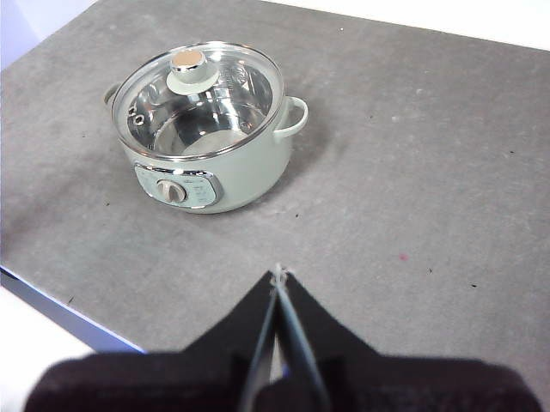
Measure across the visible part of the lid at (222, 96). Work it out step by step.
Physical span: about 23.0 cm
Edge pixels: (113, 116), (282, 86)
Span in the image = sqrt((282 - 113)^2 + (116 - 86)^2) = 172 px
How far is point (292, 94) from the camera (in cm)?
71.0
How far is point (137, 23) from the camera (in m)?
0.90
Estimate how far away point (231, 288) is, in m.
0.51
